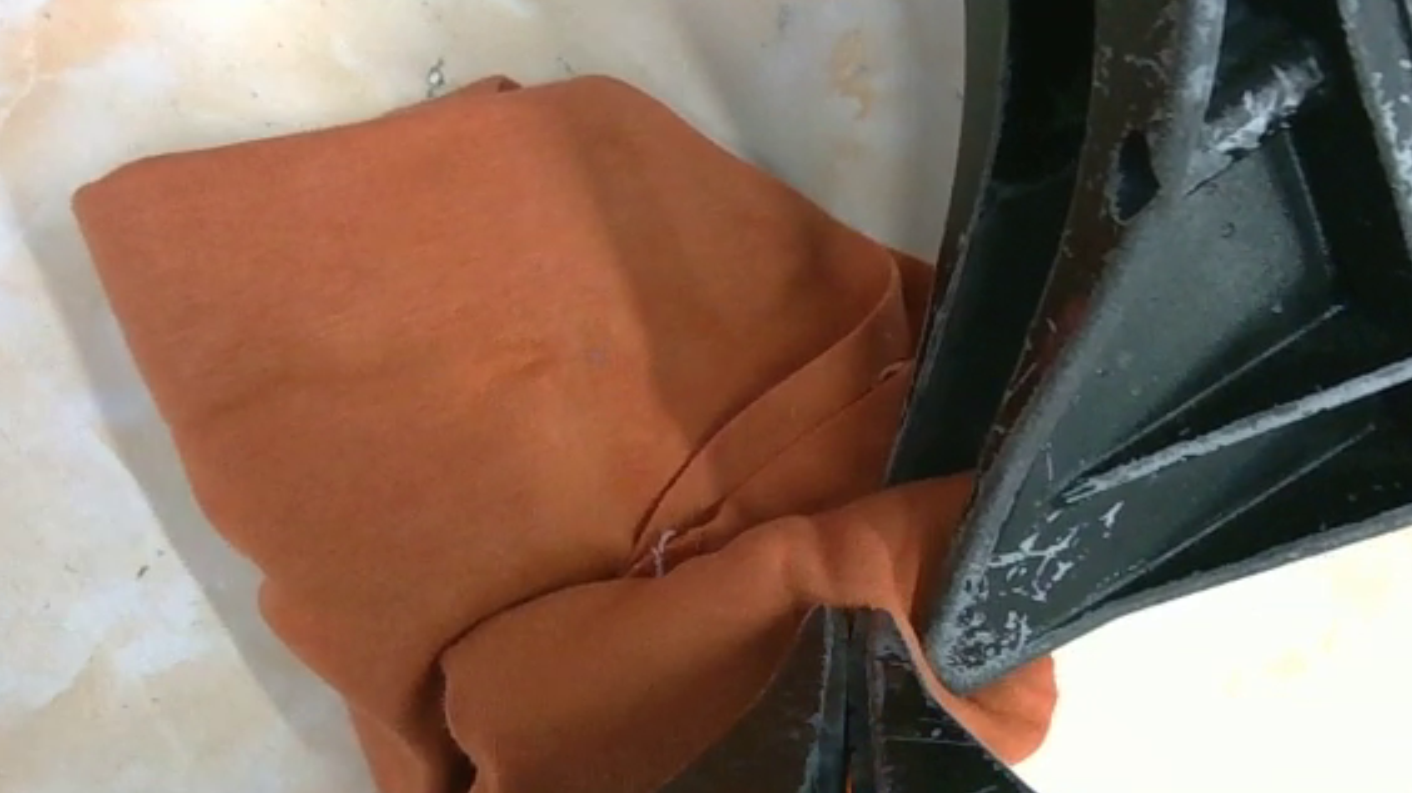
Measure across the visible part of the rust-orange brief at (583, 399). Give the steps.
Actual size ~ 11.2 cm
Endpoints: (241, 550), (910, 255)
Apparent size = sqrt((910 - 241)**2 + (550 - 255)**2) = 731 px
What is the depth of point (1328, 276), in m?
0.14
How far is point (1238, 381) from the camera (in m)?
0.14
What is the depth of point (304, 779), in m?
0.14
